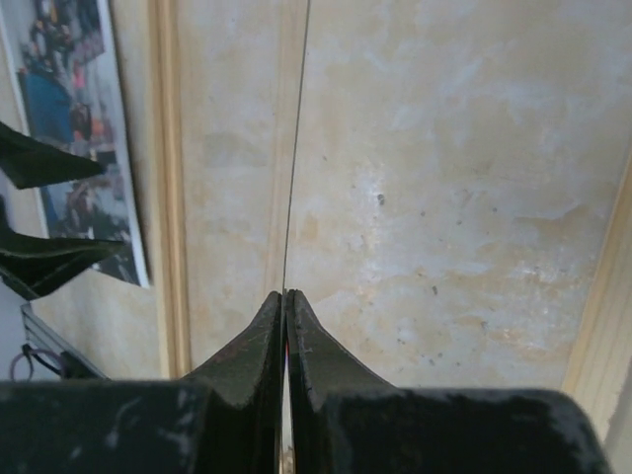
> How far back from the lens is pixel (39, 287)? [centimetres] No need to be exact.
About 34 cm from the camera.
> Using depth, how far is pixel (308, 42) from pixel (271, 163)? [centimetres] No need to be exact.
I'd say 8 cm.
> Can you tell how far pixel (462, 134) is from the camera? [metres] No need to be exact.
The camera is 0.20 m from pixel (462, 134).
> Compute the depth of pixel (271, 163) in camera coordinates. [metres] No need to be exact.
That's 0.29 m.
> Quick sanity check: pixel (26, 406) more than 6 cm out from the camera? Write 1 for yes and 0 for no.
0
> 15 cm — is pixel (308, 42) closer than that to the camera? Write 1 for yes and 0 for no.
0
